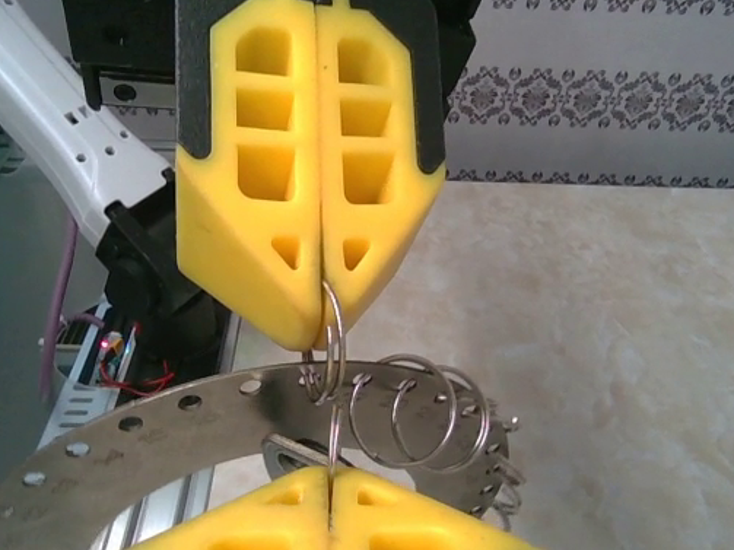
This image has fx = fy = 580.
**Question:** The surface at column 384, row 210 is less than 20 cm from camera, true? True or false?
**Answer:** True.

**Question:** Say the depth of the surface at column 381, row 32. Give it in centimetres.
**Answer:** I'd say 11.3 cm.

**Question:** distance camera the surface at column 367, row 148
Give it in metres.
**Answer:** Approximately 0.106 m.

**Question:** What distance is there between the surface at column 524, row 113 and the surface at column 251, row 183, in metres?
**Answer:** Estimated: 0.641 m.

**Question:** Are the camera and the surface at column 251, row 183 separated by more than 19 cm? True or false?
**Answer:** False.

